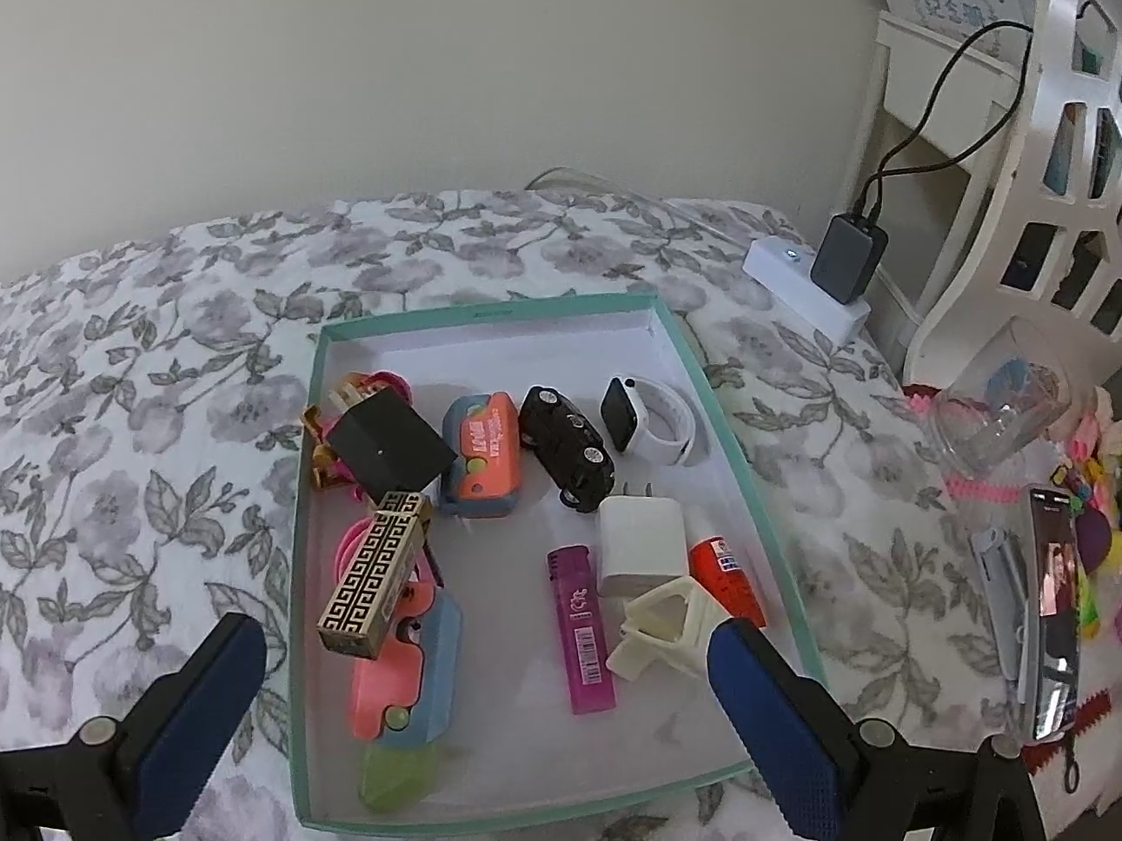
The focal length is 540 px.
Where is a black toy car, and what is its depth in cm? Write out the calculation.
Location: (567, 446)
Edge pixels: (541, 464), (593, 427)
Size in pixels = √((593 - 541)² + (464 - 427)²) = 64 px
True size ≈ 3.5 cm
Depth = focal length × true size / size in pixels = 540 × 3.5 / 64 = 29.5 cm
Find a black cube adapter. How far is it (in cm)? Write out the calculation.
Location: (391, 449)
Edge pixels: (353, 406), (422, 488)
Size in pixels = √((422 - 353)² + (488 - 406)²) = 107 px
True size ≈ 5.1 cm
Depth = focal length × true size / size in pixels = 540 × 5.1 / 107 = 25.7 cm
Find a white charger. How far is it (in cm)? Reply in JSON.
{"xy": [640, 551], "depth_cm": 23.8}
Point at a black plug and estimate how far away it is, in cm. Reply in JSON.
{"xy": [847, 258], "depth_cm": 32.2}
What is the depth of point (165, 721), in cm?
6.7
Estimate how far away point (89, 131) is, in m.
0.430
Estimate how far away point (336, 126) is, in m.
0.474
